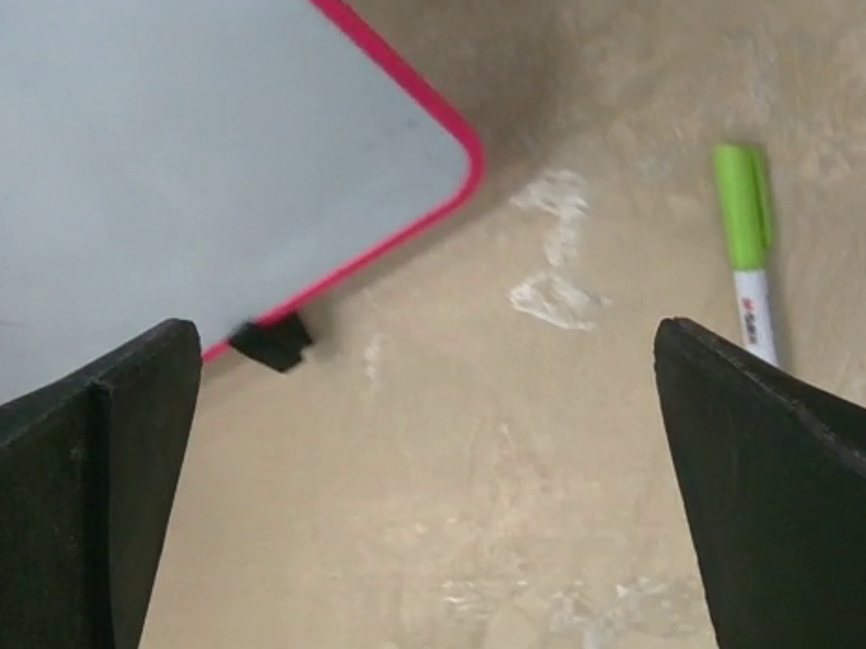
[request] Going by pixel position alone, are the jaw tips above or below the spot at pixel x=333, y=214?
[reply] below
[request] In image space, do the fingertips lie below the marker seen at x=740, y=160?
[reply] yes
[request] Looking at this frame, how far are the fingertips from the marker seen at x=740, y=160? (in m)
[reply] 0.156 m
